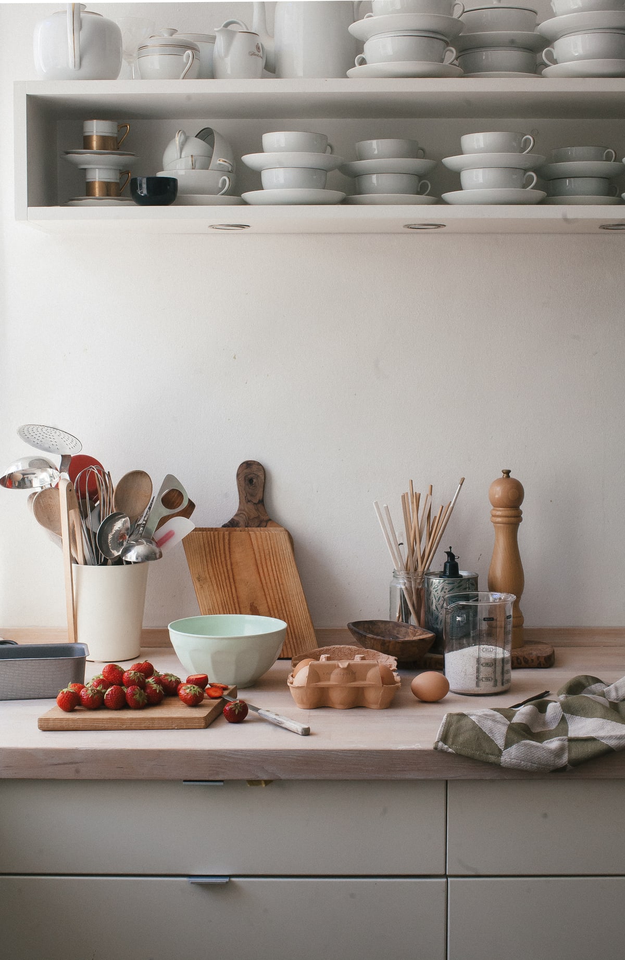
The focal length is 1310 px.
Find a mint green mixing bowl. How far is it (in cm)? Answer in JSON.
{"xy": [228, 645], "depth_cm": 176.2}
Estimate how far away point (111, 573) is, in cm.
190.6
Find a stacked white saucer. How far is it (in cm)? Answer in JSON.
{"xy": [495, 169], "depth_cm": 183.3}
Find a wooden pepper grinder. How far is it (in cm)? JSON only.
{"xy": [508, 545], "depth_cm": 198.0}
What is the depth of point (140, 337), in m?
2.059
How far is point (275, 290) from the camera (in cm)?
204.7
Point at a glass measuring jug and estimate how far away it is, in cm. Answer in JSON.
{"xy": [478, 641], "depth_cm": 179.6}
